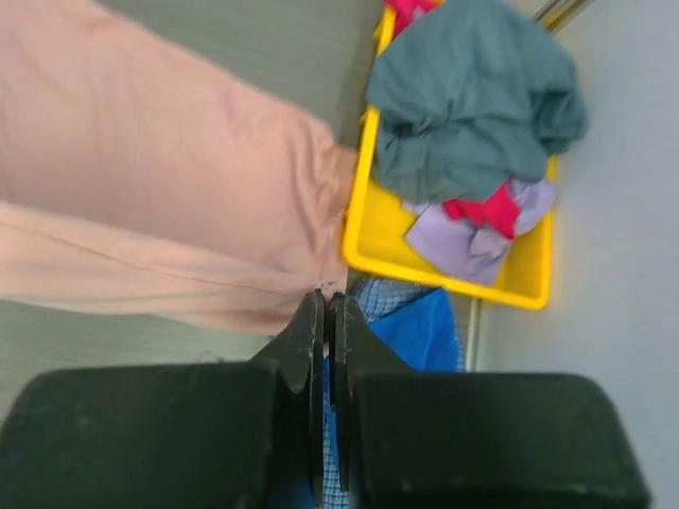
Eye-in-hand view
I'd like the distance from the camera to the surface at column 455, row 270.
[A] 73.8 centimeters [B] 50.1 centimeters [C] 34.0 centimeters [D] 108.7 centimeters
[B] 50.1 centimeters
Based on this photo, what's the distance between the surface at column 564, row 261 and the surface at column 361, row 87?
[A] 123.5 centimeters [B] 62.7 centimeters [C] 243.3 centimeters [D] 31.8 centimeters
[D] 31.8 centimeters
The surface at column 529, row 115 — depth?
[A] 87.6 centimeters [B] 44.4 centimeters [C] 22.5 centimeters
[B] 44.4 centimeters
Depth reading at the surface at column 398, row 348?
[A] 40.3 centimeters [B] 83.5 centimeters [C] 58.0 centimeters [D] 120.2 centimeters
[A] 40.3 centimeters
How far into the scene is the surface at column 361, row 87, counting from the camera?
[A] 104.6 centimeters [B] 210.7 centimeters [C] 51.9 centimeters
[C] 51.9 centimeters
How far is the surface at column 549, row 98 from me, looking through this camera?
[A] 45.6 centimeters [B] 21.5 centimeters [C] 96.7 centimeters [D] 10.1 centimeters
[A] 45.6 centimeters
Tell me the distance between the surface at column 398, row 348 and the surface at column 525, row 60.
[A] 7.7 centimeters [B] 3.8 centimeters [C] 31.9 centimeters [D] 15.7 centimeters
[C] 31.9 centimeters
